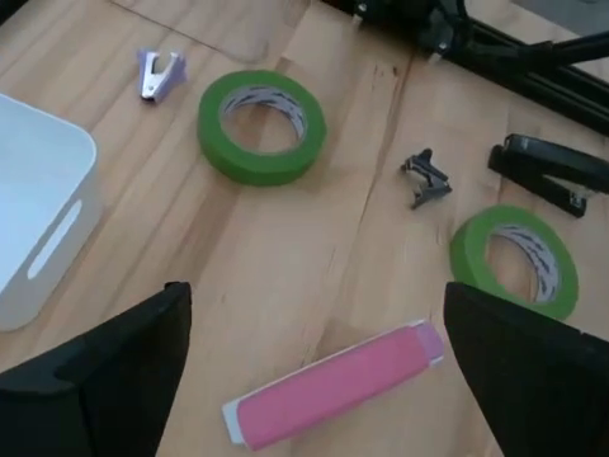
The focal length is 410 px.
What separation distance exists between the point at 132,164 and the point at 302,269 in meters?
0.17

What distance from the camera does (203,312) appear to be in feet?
1.04

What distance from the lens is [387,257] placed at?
38.6 centimetres

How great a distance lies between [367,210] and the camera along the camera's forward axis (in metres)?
0.40

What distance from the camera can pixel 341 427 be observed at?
0.31 meters

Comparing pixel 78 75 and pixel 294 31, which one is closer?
pixel 78 75

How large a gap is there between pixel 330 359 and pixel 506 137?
1.107ft

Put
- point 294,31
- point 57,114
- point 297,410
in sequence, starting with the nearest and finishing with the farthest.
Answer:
1. point 297,410
2. point 57,114
3. point 294,31

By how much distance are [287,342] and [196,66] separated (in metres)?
0.29

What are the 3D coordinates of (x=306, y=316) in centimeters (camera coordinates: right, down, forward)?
(0.1, 7.3, 34.0)

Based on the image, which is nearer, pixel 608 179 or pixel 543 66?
pixel 608 179

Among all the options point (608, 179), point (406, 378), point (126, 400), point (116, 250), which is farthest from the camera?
point (608, 179)

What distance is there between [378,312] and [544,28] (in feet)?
1.74

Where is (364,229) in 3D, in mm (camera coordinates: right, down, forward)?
(56, 1, 391)

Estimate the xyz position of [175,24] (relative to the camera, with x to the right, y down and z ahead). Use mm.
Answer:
(-138, -217, 431)

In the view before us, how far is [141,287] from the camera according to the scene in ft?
1.03

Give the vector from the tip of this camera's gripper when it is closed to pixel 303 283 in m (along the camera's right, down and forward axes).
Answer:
(-0.006, 0.027, 0.242)

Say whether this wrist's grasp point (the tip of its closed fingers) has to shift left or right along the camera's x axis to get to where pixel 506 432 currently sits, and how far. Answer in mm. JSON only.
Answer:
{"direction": "right", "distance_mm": 36}

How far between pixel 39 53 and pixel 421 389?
17.99 inches

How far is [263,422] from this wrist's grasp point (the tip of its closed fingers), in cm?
14.9

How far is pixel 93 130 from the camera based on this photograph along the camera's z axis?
356mm

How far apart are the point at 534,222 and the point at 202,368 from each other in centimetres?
34.7

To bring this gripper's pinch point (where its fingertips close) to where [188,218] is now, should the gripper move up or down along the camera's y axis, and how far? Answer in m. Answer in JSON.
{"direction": "up", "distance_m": 0.028}

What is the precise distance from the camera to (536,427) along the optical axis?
0.249 ft

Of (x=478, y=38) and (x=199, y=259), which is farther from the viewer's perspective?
(x=478, y=38)

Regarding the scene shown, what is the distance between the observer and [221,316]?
1.052ft

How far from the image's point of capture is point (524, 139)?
446mm
